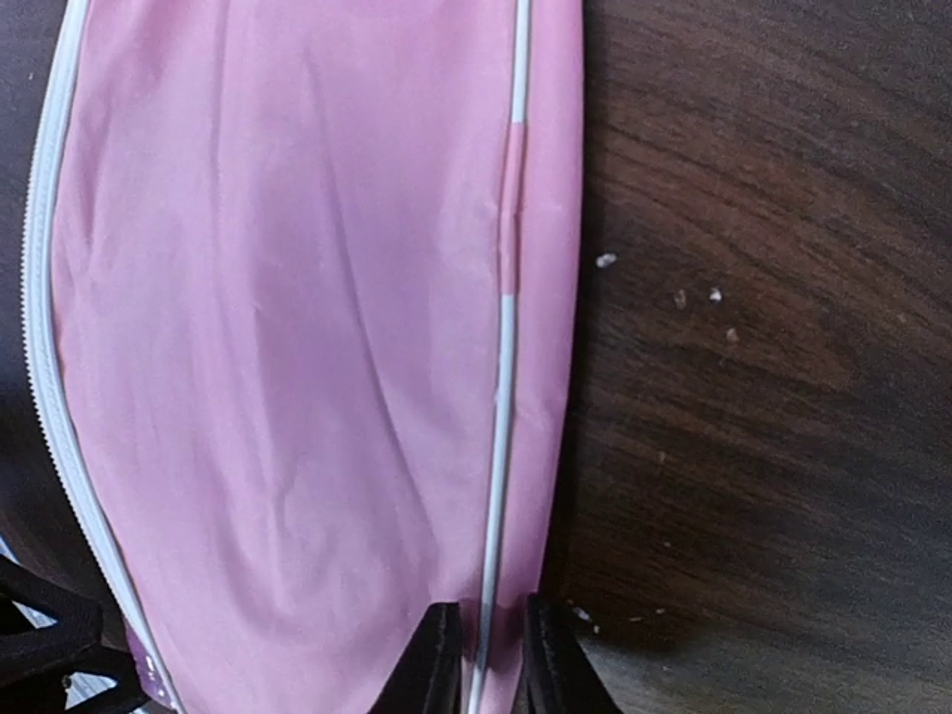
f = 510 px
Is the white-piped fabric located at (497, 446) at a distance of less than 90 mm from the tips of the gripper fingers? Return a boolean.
true
